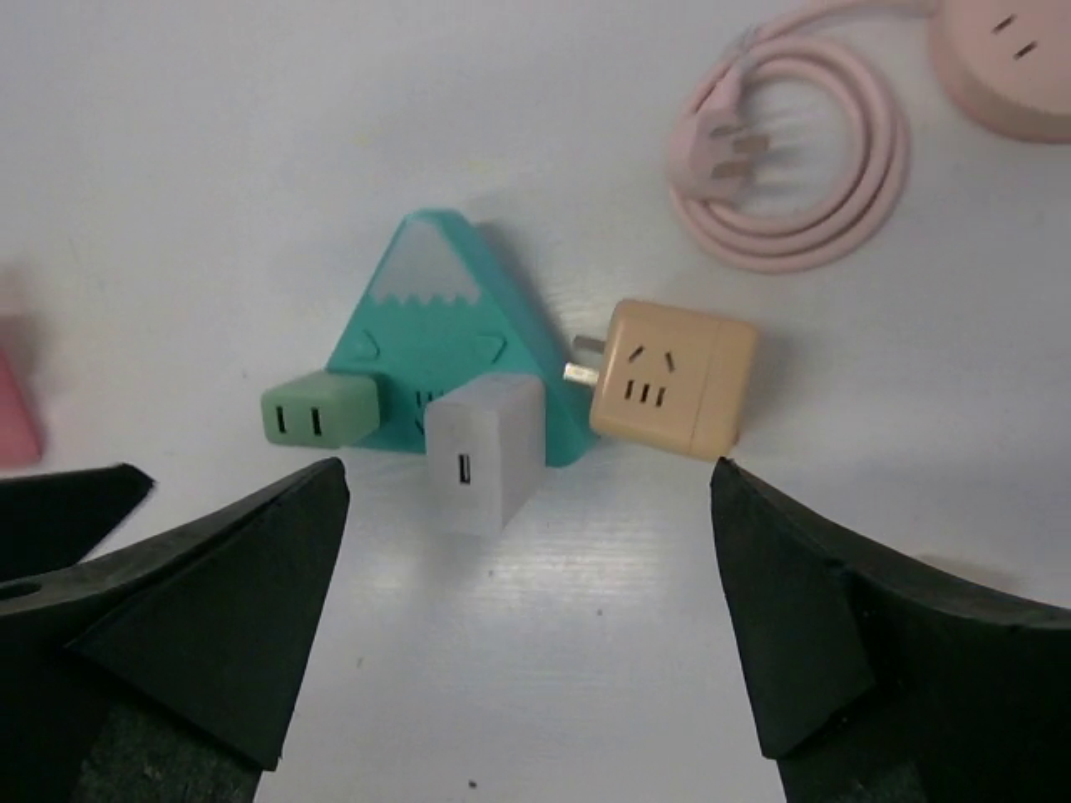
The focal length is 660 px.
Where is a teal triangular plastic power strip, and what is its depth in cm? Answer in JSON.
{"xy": [440, 318], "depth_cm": 30.1}
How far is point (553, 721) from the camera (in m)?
0.338
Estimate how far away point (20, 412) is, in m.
0.436
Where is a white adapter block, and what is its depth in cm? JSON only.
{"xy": [486, 430], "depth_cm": 24.6}
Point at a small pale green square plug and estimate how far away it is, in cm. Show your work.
Position in the image: (325, 410)
Opposite edges: (261, 409), (379, 409)
Size in the image = 379 - 261 = 118 px
Actual size ≈ 5.0 cm
Depth = focal length * actual size / size in the image = 660 * 5.0 / 118 = 28.0 cm
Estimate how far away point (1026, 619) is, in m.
0.064
